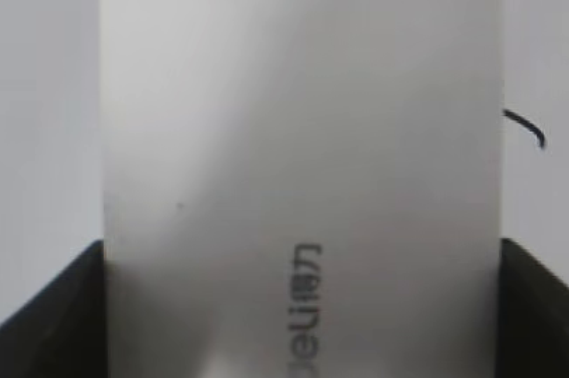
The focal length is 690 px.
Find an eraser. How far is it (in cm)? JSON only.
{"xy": [303, 212], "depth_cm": 10.2}
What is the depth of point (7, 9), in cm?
29.9
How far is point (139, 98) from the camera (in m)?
0.101
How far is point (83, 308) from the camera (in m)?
0.094
